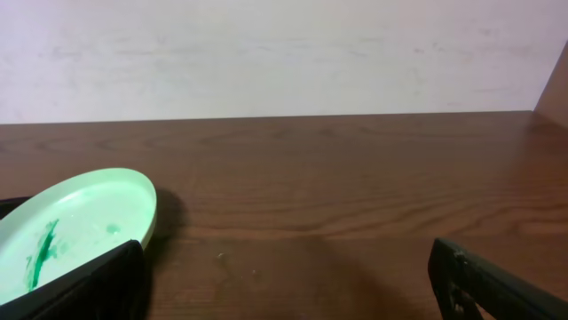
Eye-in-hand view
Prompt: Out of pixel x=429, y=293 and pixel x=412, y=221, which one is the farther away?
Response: pixel x=412, y=221

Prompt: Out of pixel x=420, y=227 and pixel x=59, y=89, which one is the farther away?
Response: pixel x=59, y=89

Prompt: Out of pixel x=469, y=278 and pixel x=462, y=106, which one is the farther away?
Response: pixel x=462, y=106

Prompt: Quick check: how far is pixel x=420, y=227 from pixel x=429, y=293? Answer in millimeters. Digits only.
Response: 87

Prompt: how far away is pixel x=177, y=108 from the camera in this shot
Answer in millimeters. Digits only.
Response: 599

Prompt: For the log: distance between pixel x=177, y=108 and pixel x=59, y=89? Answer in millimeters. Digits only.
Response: 231

